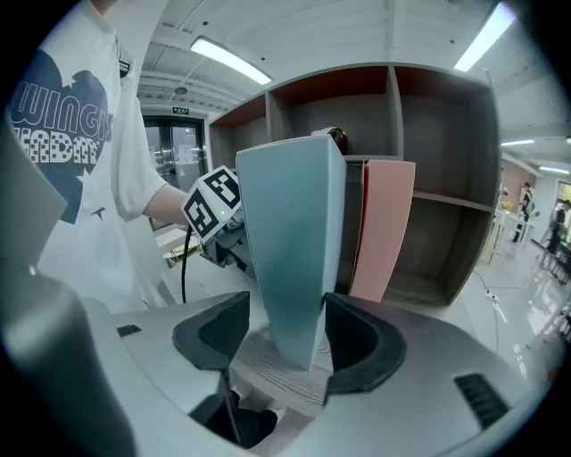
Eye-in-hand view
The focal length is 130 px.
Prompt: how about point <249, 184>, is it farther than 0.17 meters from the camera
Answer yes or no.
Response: no

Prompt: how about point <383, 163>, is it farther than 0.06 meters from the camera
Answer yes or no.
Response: yes

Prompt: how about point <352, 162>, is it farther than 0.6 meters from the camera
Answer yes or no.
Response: no

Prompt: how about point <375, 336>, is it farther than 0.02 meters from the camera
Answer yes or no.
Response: yes

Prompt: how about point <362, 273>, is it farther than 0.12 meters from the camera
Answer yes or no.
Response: yes

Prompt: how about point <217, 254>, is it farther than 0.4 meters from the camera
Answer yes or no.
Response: no

